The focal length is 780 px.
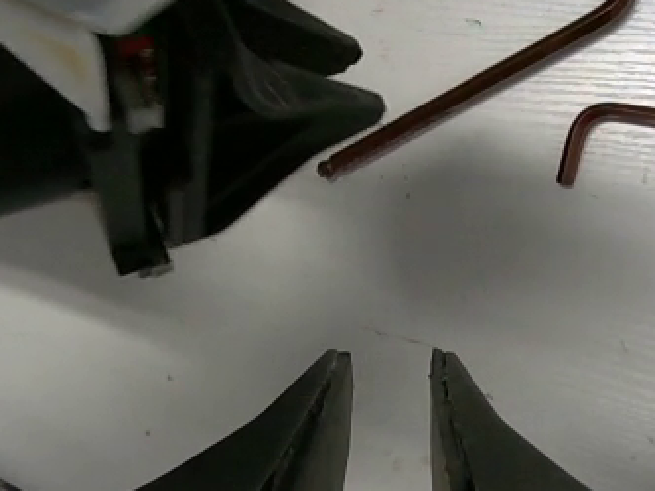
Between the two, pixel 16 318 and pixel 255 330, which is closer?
pixel 255 330

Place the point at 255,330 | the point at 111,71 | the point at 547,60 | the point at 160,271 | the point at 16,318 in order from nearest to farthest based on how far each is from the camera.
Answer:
the point at 111,71 < the point at 160,271 < the point at 547,60 < the point at 255,330 < the point at 16,318

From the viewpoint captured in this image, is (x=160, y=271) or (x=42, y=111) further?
(x=160, y=271)

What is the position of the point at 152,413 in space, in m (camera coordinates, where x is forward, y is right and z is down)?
(0.426, -0.093, 0.091)

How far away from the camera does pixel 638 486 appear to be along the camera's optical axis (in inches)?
10.85

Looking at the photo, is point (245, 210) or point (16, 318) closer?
point (245, 210)

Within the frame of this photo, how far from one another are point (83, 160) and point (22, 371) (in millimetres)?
342

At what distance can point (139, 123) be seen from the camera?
168 mm

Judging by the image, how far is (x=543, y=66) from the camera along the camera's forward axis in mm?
306

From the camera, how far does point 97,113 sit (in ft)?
0.527

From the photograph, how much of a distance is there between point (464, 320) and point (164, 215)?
0.148m

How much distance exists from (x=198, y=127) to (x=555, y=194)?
0.549 feet

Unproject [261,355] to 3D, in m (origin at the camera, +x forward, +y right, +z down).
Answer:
(0.384, -0.032, 0.054)

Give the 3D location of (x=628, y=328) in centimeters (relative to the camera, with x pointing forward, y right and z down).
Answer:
(28.1, 11.4, 3.1)

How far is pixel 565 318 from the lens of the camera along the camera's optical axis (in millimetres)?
295

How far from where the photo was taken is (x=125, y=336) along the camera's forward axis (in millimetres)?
441

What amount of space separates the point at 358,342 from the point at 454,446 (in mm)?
252

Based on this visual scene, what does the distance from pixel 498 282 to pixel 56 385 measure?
0.288m

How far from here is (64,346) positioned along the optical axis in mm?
471

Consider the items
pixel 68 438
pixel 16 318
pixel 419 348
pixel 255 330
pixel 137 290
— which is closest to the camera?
pixel 419 348

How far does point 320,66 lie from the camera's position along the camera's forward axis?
0.273 m

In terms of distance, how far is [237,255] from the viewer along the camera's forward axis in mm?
396

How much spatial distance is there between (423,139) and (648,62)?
99 millimetres
